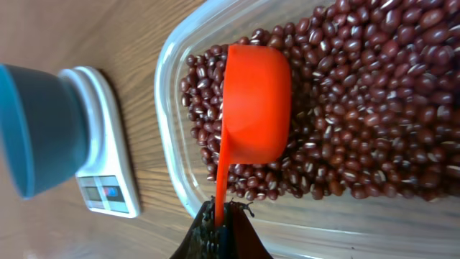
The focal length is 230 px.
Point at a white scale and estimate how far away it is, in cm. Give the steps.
Location: (104, 175)
Edges: (80, 66), (112, 214)
Apparent size = sqrt((112 - 80)^2 + (214 - 66)^2) = 151 px
Actual size: about 21.3 cm
Distance = focal length * actual size / apparent size = 230 * 21.3 / 151 = 32.4 cm
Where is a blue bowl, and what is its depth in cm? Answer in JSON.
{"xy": [45, 141], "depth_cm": 24.6}
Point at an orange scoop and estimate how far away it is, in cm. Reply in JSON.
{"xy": [256, 111], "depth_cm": 9.9}
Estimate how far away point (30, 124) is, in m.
0.233
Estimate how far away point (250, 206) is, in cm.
20.0
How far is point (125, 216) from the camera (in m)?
0.318
